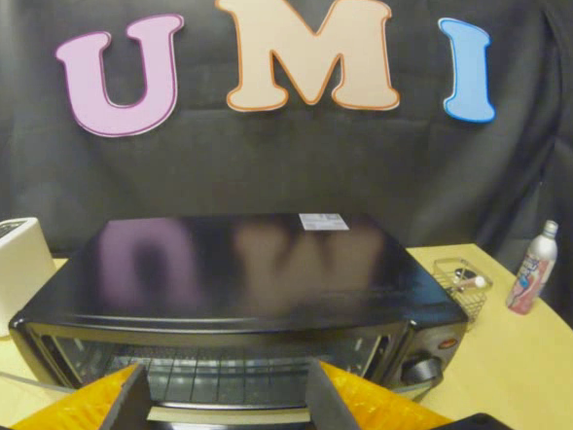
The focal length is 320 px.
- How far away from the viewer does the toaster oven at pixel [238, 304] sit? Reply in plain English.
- The toaster oven at pixel [238, 304] is at a depth of 19.8 cm.
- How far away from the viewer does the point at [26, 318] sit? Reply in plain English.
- The point at [26, 318] is at a depth of 15.3 cm.
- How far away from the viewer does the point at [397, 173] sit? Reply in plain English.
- The point at [397, 173] is at a depth of 65.1 cm.
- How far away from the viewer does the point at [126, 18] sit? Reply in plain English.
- The point at [126, 18] is at a depth of 47.7 cm.
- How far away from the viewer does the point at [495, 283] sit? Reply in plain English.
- The point at [495, 283] is at a depth of 55.4 cm.
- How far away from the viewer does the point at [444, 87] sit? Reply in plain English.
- The point at [444, 87] is at a depth of 58.6 cm.
